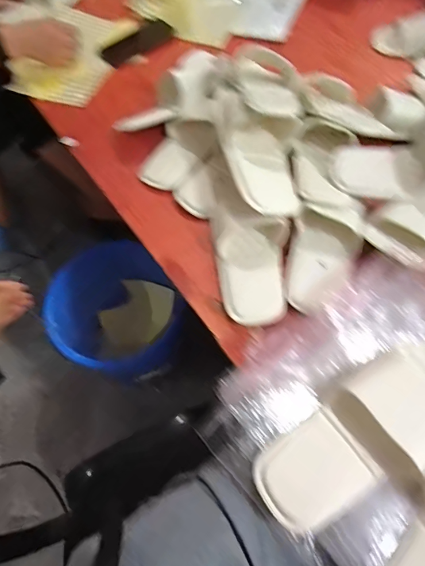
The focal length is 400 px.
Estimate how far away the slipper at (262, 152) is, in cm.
59.5
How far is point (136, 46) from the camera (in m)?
0.87
